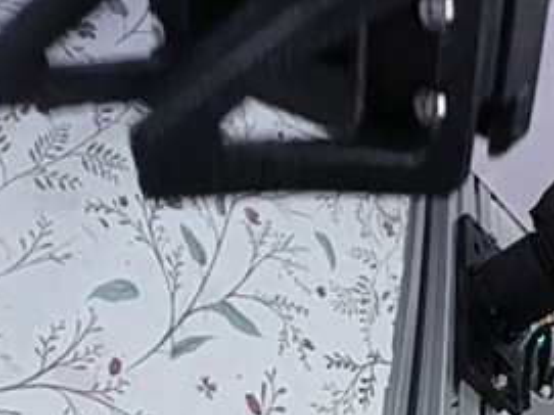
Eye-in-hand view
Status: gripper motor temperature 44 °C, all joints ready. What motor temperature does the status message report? The gripper motor temperature is reported as 44 °C.
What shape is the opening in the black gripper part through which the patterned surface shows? Roughly triangular
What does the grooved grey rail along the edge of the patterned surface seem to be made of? It seems to be made of metal, probably aluminium.
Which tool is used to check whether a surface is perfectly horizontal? A spirit level
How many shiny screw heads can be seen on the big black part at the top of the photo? Two
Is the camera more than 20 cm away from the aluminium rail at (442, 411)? yes
